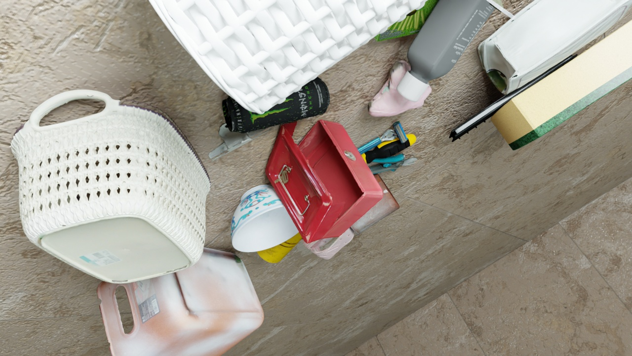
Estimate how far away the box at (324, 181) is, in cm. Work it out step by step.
Opposite edges: (282, 125), (345, 231)
Physical size ≈ 19.3 cm
Size in the image = sqrt((345 - 282)^2 + (231 - 125)^2) = 123 px
Focal length ≈ 450 px
Distance from the camera = focal length * physical size / size in the image = 450 * 19.3 / 123 = 70.6 cm
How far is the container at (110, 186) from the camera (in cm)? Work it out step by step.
Opposite edges: (18, 186), (210, 186)
Physical size ≈ 23.2 cm
Size in the image = 210 - 18 = 192 px
Distance from the camera = focal length * physical size / size in the image = 450 * 23.2 / 192 = 54.4 cm
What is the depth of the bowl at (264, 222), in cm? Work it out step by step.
Opposite edges: (232, 244), (287, 212)
Physical size ≈ 11.3 cm
Size in the image = sqrt((287 - 232)^2 + (244 - 212)^2) = 64 px
Distance from the camera = focal length * physical size / size in the image = 450 * 11.3 / 64 = 79.5 cm
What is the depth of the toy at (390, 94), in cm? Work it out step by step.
Opposite edges: (408, 63), (374, 116)
Physical size ≈ 9.8 cm
Size in the image = sqrt((408 - 374)^2 + (116 - 63)^2) = 63 px
Distance from the camera = focal length * physical size / size in the image = 450 * 9.8 / 63 = 70.0 cm
